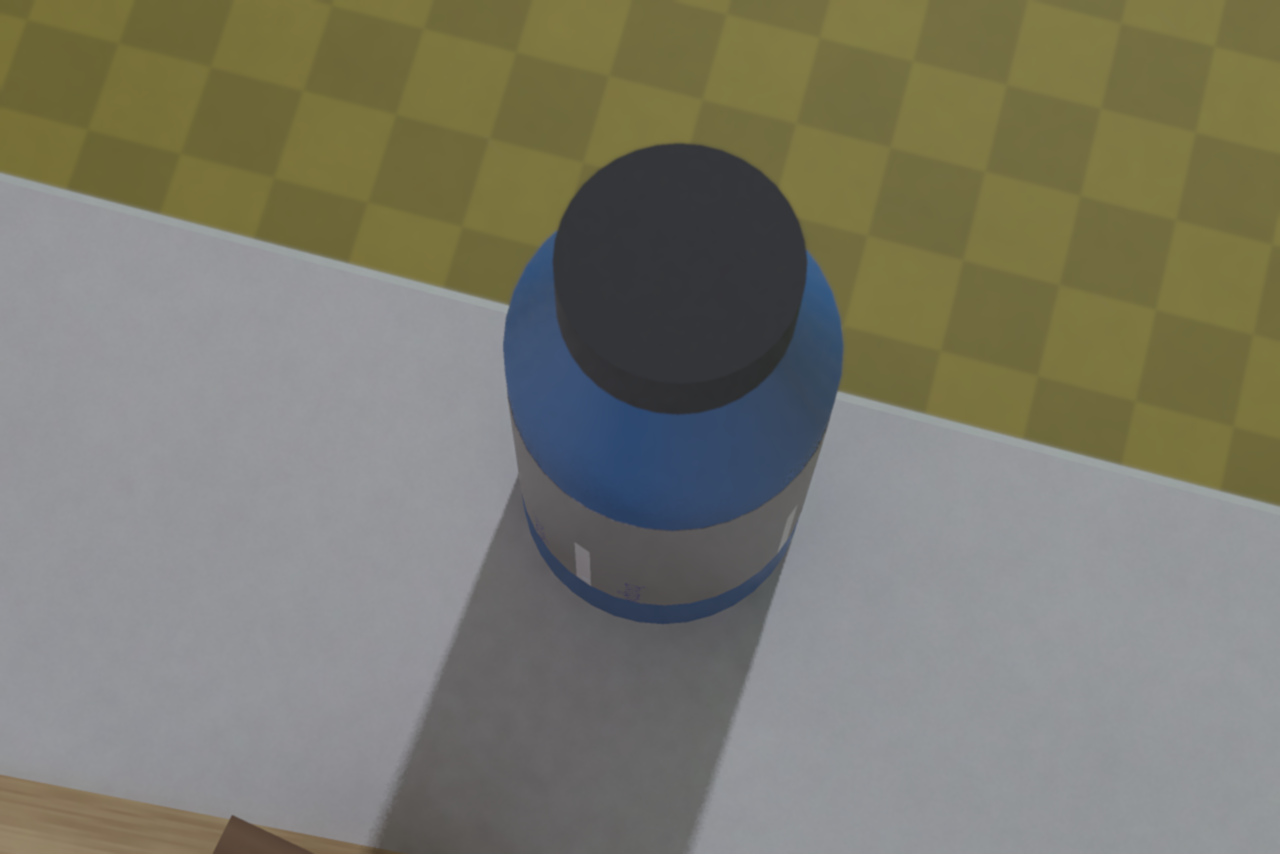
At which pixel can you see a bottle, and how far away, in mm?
(670, 383), 283 mm

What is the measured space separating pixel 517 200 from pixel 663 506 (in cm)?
86.9

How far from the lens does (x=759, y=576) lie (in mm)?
376

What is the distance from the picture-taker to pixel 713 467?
306mm

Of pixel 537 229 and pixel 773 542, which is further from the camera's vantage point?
pixel 537 229

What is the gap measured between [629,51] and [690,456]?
35.73 inches

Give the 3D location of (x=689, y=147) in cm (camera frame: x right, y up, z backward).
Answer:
(0.6, 3.3, -29.1)

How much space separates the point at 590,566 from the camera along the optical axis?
35.6cm

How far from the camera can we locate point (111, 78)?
3.888 ft

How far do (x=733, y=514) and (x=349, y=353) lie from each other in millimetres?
98

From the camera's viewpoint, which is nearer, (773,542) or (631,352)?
(631,352)

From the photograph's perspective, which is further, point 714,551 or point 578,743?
point 578,743

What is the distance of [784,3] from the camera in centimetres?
120.0

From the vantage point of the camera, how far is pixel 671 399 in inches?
11.40

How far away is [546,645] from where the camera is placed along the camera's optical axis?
1.252 feet

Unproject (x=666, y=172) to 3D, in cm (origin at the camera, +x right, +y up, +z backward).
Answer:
(0.3, 3.0, -29.0)

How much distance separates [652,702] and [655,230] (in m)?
0.113

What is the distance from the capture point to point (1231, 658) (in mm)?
382
